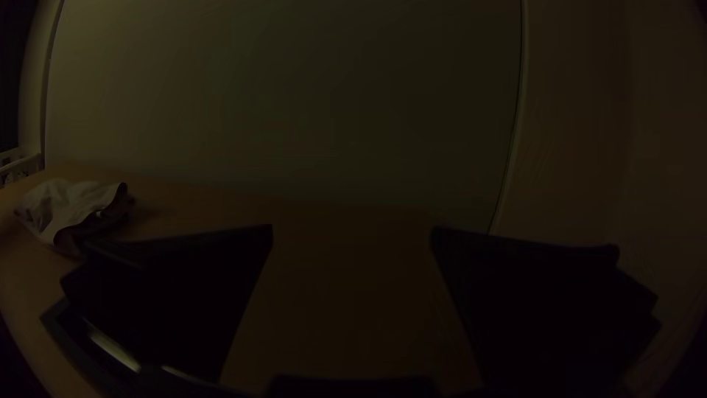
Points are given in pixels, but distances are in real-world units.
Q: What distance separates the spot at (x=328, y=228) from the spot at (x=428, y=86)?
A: About 40.4 cm.
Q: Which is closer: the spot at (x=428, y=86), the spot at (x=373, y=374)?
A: The spot at (x=373, y=374).
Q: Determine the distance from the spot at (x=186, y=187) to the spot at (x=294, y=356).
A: Somewhere around 48.9 cm.
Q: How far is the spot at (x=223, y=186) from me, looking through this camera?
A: I'd estimate 56.6 cm.
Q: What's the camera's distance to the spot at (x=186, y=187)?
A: 50.5 cm, roughly.
